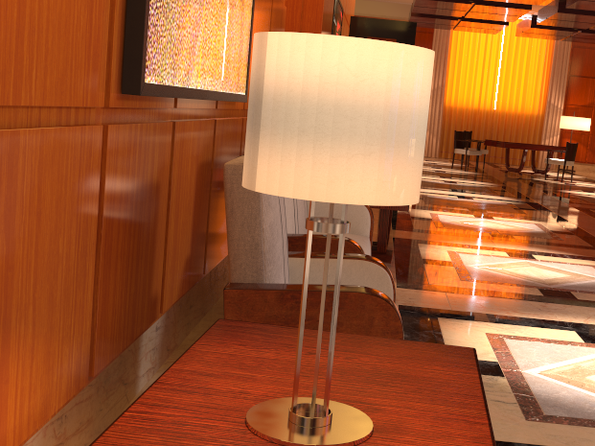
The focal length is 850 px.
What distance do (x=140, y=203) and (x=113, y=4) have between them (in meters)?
0.72

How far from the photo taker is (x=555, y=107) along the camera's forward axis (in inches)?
921

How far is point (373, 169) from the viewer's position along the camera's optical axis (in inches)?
56.9

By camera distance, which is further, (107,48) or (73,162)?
(107,48)

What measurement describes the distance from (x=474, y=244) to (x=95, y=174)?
5960 mm

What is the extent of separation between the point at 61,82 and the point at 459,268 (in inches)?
193

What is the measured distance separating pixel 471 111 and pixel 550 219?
44.3 ft

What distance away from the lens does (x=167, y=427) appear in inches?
63.2

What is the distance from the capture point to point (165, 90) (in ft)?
9.28

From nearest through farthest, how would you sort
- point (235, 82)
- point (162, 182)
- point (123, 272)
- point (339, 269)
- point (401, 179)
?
point (401, 179), point (339, 269), point (123, 272), point (162, 182), point (235, 82)

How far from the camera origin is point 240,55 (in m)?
4.20

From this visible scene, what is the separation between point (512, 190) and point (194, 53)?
40.1 ft

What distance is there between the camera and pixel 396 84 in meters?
1.44

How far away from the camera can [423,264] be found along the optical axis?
21.7 feet

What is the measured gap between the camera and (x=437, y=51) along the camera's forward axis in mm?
23510

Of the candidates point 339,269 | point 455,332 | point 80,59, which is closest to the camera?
point 339,269

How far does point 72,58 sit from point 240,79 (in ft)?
7.08

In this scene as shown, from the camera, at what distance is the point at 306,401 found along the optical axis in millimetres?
1768

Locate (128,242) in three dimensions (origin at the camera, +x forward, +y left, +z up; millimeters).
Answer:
(2804, 545, -62)

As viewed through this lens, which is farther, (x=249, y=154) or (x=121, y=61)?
(x=121, y=61)

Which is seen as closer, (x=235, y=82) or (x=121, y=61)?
(x=121, y=61)

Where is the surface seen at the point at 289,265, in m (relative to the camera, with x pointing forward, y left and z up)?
(3.23, 0.03, -0.16)

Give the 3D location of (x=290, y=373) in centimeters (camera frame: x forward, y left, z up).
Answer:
(197, 1, -35)
